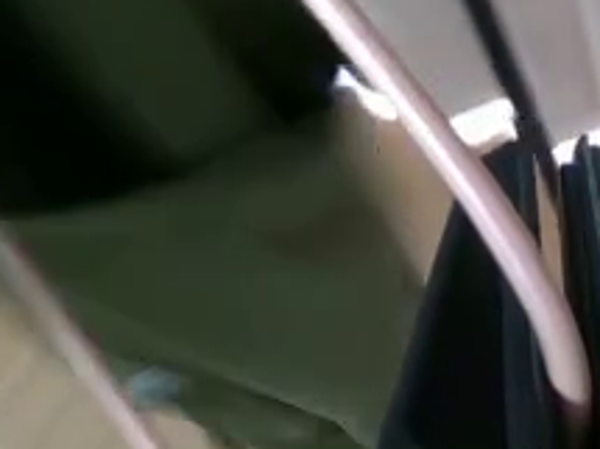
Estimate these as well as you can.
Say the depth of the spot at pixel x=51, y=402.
1.422 meters

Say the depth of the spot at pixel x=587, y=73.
0.977 meters

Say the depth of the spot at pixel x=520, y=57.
1.019 meters

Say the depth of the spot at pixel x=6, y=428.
1.445 meters

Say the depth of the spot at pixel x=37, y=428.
1.416 meters

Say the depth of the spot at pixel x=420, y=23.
1.013 meters

